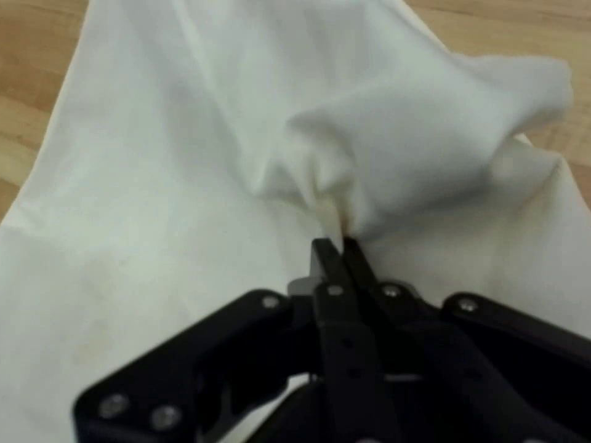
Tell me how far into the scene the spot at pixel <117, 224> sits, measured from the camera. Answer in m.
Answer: 0.254 m
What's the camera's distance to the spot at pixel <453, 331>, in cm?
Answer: 10.4 cm
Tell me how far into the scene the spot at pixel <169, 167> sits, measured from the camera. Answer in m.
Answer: 0.249 m
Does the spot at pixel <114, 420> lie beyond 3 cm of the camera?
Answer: yep
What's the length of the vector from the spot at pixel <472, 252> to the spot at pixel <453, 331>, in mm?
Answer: 99 mm
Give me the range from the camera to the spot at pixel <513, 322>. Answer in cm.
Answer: 11.7 cm
